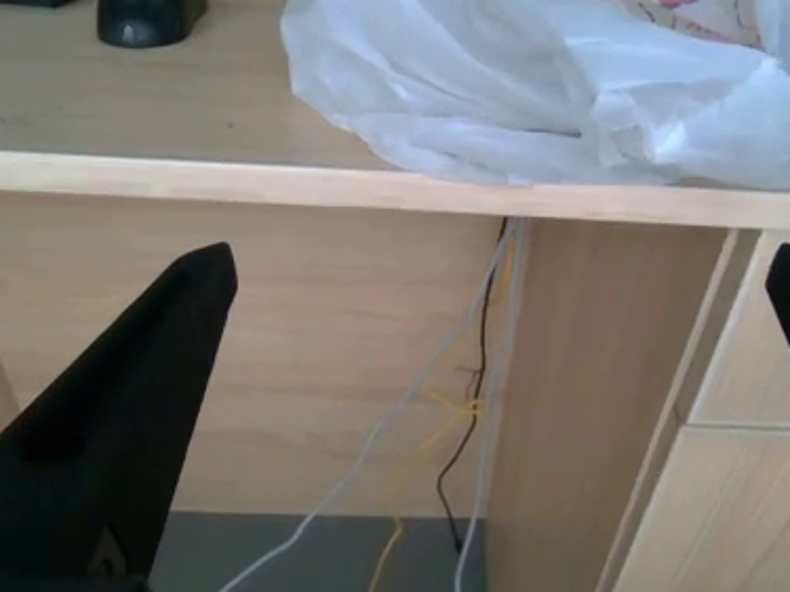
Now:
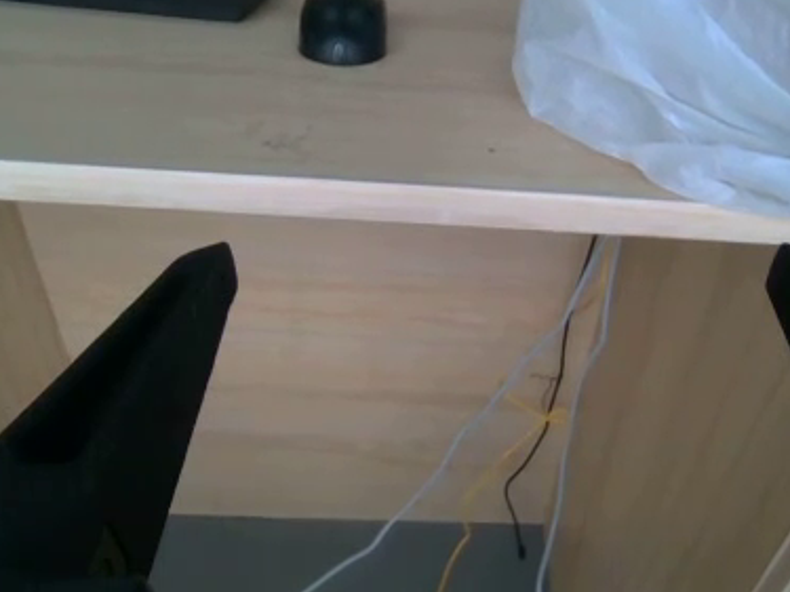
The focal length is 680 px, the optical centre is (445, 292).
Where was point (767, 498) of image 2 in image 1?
[612, 483]
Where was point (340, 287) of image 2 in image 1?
[254, 279]
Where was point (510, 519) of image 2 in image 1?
[444, 513]
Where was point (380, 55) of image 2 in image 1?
[179, 38]
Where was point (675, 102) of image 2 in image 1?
[396, 72]
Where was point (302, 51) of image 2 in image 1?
[98, 34]
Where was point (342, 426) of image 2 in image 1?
[270, 419]
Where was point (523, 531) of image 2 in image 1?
[458, 525]
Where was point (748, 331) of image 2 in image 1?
[603, 317]
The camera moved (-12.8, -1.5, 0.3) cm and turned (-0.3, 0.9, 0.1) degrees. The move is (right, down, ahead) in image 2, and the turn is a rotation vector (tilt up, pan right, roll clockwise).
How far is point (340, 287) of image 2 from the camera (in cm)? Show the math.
Same point in image 1: (254, 279)
Lens distortion: small
With the camera's turn undone = (254, 279) rotated by (0.3, -0.9, -0.1) degrees = (242, 276)
Disparity in x = 242 - 340 = -98 px
Pixels from centre = 242 - 445 = -203 px
Depth = (focal length × move right - pixels from centre × move ahead) / disparity = (680 × (-12.8) - (-203) × 0.3) / (-98) = (-8704 - (-60.9)) / (-98) = -8643.1 / (-98) = 88.2 cm
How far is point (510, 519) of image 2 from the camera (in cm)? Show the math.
Same point in image 1: (444, 513)
Lens distortion: small
With the camera's turn undone = (444, 513) rotated by (0.3, -0.9, -0.1) degrees = (434, 509)
Disparity in x = 434 - 510 = -76 px
Pixels from centre = 434 - 445 = -11 px
Depth = (focal length × move right - pixels from centre × move ahead) / disparity = (680 × (-12.8) - (-11) × 0.3) / (-76) = (-8704 - (-3.3)) / (-76) = -8700.7 / (-76) = 114.5 cm
